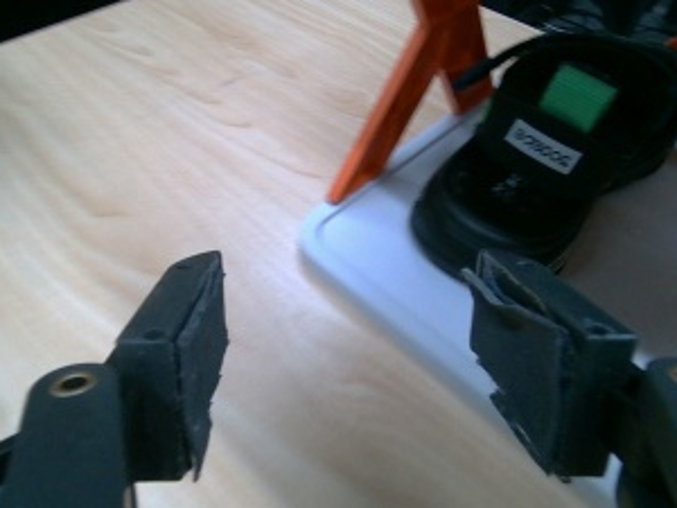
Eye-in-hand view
farther from camera (the point at (x=490, y=235) vs the point at (x=21, y=44)): the point at (x=21, y=44)
farther from camera (the point at (x=511, y=93) vs the point at (x=199, y=321)): the point at (x=511, y=93)
farther from camera (the point at (x=32, y=308) vs the point at (x=75, y=177)): the point at (x=75, y=177)
depth at the point at (x=348, y=247): 9.3 inches
